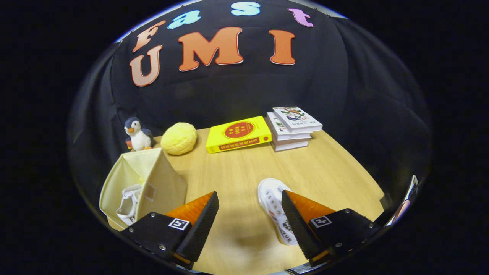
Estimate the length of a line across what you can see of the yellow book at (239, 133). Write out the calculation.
True size ~ 26.1 cm
Edges: (206, 140), (268, 128)
Size in the image = sqrt((268 - 206)**2 + (140 - 128)**2) = 63 px
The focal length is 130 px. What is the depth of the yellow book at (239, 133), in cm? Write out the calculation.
Distance = focal length * true size / size in the image = 130 * 26.1 / 63 = 53.9 cm
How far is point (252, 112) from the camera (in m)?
0.739
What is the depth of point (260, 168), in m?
0.409
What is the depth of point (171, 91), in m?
0.585
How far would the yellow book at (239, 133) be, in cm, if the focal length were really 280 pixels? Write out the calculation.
Distance = focal length * true size / size in the image = 280 * 26.1 / 63 = 116.0 cm
